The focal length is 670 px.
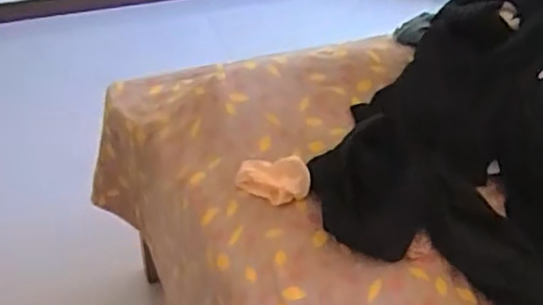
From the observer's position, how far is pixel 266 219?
33.95 inches

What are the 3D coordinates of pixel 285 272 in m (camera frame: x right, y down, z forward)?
(0.017, 0.143, 0.798)

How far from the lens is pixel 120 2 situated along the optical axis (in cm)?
214.3

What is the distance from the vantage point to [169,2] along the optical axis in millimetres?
2192

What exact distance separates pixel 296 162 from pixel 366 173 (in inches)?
3.98

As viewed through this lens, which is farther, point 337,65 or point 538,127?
point 337,65

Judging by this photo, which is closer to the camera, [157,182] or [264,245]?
[264,245]

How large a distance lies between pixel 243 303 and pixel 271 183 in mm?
169

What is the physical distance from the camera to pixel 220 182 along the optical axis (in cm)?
90.3

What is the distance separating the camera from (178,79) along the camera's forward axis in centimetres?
111.1

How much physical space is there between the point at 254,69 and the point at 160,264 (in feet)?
1.18

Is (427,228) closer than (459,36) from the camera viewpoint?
Yes

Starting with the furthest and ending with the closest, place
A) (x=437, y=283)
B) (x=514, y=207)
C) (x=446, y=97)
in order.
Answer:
(x=446, y=97)
(x=514, y=207)
(x=437, y=283)

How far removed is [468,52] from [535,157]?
0.20 meters

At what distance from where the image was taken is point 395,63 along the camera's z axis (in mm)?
1045

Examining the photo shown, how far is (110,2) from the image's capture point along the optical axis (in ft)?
7.01

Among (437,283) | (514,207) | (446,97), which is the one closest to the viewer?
(437,283)

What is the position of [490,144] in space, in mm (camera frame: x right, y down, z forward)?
(294, -10, 908)

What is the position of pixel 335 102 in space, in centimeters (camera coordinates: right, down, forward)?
(9.5, -7.4, 101.0)

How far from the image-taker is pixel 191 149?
942 millimetres

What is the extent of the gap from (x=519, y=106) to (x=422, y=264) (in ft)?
0.90

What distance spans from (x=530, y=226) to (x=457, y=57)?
0.28 m

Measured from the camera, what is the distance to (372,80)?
1032 millimetres
